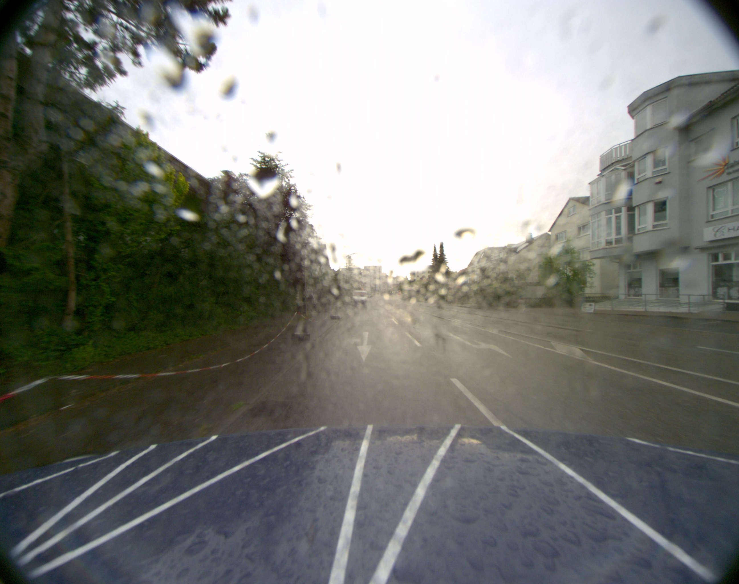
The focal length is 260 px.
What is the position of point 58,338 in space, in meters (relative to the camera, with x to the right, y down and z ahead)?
(-6.74, 0.93, 5.60)

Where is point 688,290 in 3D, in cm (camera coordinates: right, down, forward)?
(1705, -25, 1393)

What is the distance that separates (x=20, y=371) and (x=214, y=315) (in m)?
5.90

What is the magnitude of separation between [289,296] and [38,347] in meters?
13.5

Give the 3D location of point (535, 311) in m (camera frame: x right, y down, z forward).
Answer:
(12.74, 1.28, 20.04)

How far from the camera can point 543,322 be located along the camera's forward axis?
14.1 metres

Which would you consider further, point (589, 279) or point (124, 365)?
point (589, 279)

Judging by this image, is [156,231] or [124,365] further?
[156,231]

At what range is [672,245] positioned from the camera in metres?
14.1

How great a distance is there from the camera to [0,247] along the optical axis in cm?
470

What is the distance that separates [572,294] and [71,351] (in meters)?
31.0

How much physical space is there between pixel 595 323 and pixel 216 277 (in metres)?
17.4

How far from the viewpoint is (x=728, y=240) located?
1196cm

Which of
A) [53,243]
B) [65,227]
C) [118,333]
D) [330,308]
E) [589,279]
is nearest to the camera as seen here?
[65,227]

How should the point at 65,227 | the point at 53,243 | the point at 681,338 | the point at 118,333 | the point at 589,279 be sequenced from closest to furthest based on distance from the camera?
the point at 65,227, the point at 53,243, the point at 118,333, the point at 681,338, the point at 589,279

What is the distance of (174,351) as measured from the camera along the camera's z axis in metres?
7.53

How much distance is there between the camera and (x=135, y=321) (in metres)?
7.64

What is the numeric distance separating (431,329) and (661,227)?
48.2 ft

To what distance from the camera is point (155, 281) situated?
9.71 metres

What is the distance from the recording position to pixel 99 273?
6.76m

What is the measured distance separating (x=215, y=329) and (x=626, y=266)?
25630mm

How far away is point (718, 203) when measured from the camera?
12729 mm

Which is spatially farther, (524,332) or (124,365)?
(524,332)
